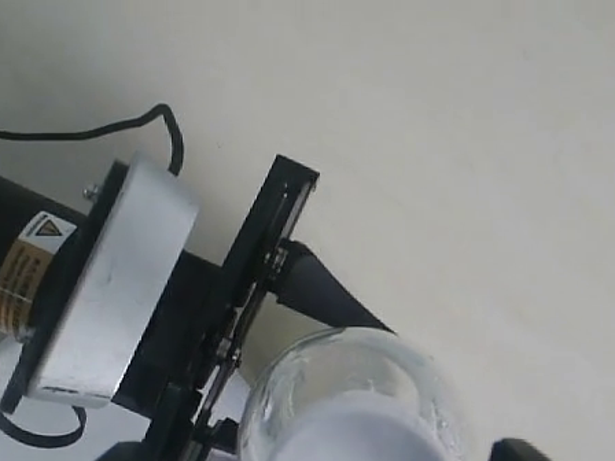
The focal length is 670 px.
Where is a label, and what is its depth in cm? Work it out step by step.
Position in the image: (47, 232)
Edge pixels: (3, 262), (41, 280)
Span in pixels = √((41 - 3)² + (280 - 262)²) = 42 px
Actual span ≈ 1.6 cm
Depth = focal length · actual span / span in pixels = 670 · 1.6 / 42 = 25.5 cm
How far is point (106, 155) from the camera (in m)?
0.369
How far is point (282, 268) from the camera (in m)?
0.256
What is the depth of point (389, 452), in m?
0.133
